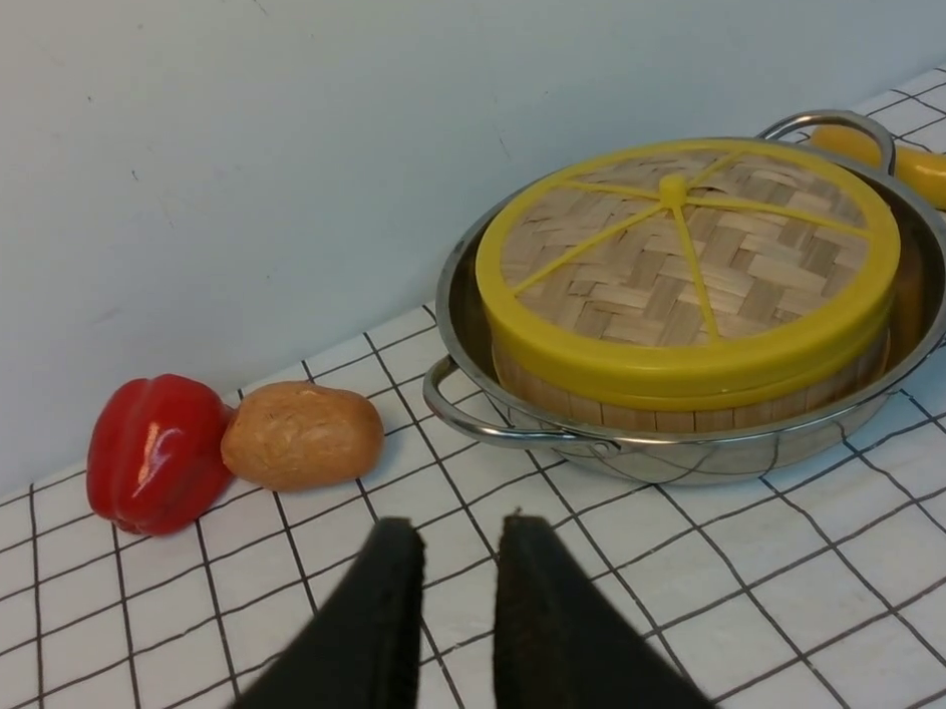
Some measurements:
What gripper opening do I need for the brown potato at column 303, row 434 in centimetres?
roughly 6.1 centimetres
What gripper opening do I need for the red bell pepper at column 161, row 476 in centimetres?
roughly 7.5 centimetres
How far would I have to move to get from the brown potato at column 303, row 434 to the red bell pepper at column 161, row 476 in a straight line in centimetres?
roughly 8.2 centimetres
